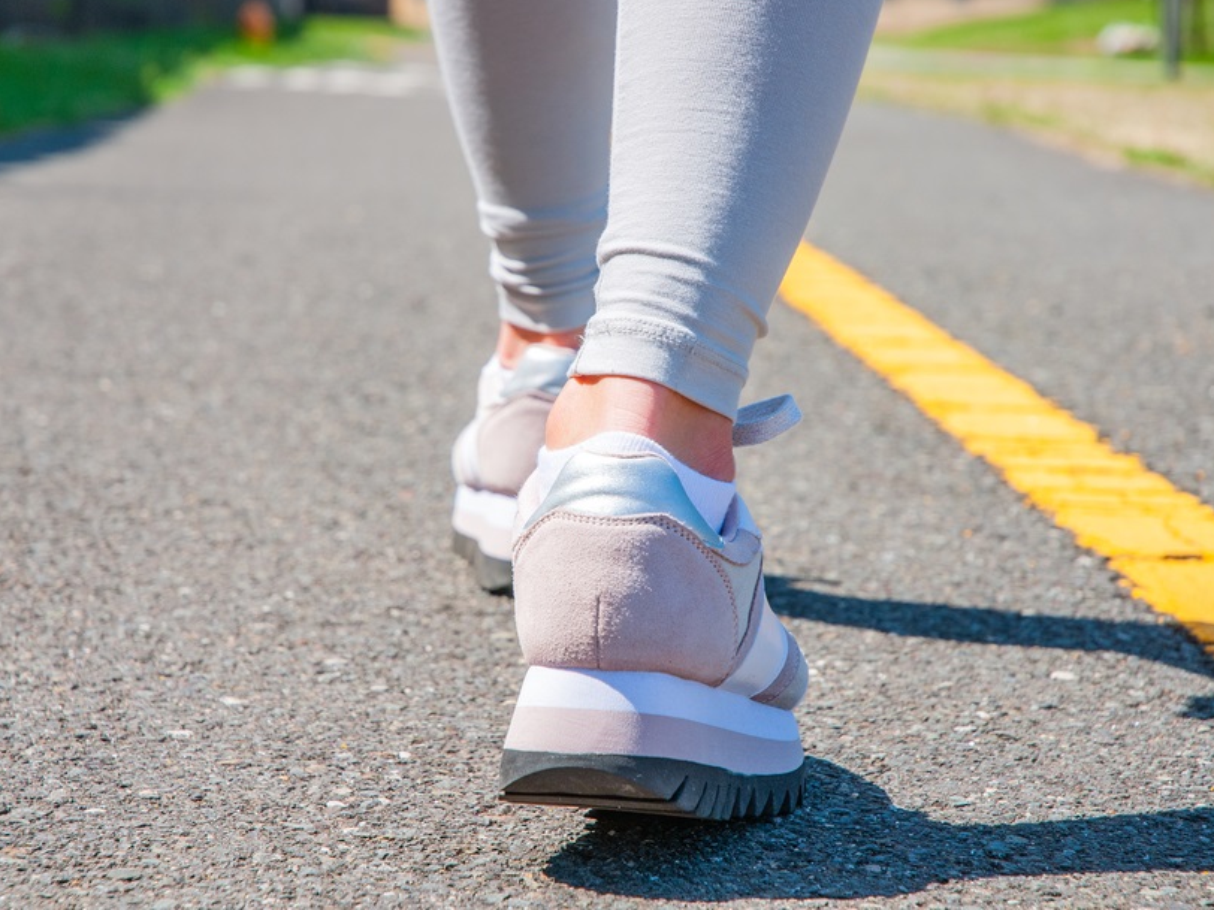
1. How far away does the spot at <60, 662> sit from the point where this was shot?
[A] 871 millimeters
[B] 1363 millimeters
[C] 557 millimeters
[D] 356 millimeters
[A] 871 millimeters
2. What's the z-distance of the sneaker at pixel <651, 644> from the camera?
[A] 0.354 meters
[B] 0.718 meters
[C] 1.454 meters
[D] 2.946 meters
[B] 0.718 meters
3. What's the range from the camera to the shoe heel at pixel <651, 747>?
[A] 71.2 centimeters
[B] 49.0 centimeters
[A] 71.2 centimeters
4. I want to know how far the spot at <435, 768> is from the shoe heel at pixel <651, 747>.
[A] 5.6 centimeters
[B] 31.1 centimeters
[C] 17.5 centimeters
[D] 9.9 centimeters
[D] 9.9 centimeters
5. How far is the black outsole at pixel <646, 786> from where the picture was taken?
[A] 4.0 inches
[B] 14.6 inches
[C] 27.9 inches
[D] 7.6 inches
[C] 27.9 inches
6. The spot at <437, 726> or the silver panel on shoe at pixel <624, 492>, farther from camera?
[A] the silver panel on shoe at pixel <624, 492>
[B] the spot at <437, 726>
[B] the spot at <437, 726>
